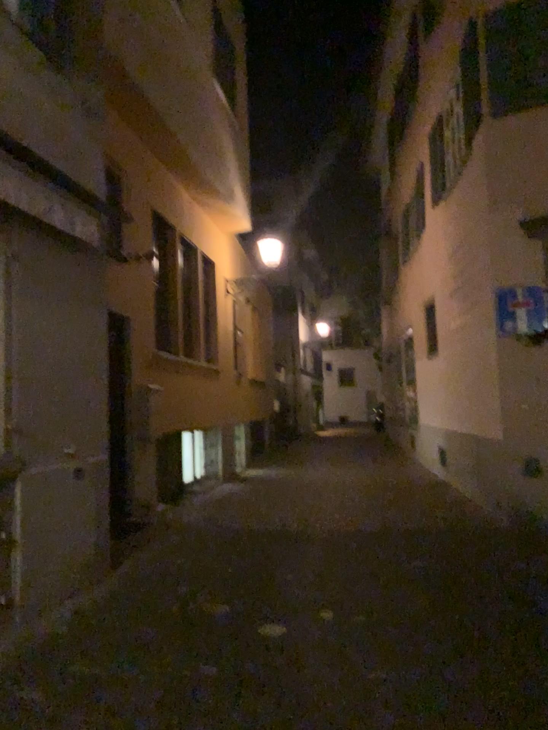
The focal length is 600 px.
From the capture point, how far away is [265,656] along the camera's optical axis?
3477mm

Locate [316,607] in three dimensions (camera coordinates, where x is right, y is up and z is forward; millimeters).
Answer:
(309, -1759, 4211)

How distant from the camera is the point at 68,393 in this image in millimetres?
4684

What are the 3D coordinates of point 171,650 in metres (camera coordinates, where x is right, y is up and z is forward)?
(-0.60, -1.73, 3.53)

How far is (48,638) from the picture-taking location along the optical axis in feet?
12.0

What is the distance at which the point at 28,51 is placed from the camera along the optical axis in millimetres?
4328

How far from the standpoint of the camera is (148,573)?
195 inches

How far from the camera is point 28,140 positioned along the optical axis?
4.29m

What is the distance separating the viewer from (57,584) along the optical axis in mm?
4285

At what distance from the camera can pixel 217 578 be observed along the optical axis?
4.84 meters

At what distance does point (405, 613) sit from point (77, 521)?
99.3 inches

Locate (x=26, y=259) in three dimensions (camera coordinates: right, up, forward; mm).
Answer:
(-1729, 683, 4195)

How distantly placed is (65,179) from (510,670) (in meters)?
4.30

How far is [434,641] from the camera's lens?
3.60m
